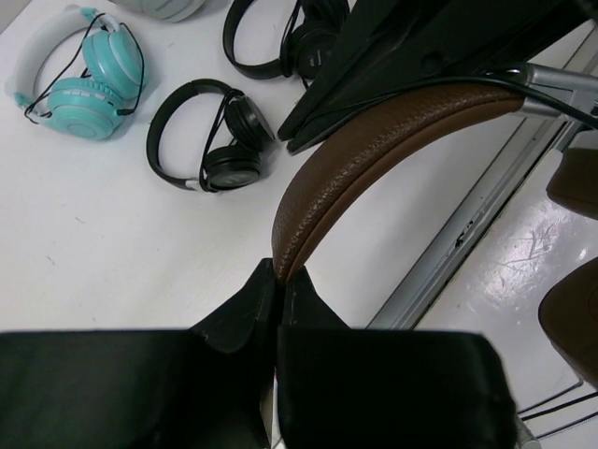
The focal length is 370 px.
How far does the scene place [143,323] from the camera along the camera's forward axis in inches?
17.94

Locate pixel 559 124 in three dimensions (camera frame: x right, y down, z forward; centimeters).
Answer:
(31.5, -12.5, 44.0)

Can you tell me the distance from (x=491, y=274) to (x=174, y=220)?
390mm

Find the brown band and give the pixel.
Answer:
[374,139]

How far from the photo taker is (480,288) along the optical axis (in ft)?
1.358

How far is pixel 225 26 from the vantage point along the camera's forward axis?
0.490 meters

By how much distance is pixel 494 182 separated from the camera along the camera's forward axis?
0.440m

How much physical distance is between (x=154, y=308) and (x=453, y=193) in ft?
1.292

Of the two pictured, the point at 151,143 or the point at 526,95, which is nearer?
the point at 526,95

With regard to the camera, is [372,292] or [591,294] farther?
[372,292]

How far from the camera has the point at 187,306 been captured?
1.487 feet

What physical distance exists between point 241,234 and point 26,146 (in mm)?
346

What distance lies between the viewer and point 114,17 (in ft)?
1.776

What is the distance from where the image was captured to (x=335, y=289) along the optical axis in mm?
437

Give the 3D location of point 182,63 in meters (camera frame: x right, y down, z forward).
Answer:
(-0.164, -0.232, 0.514)

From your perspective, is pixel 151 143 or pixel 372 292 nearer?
pixel 372 292

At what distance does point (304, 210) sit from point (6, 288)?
545mm

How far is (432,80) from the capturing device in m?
0.122
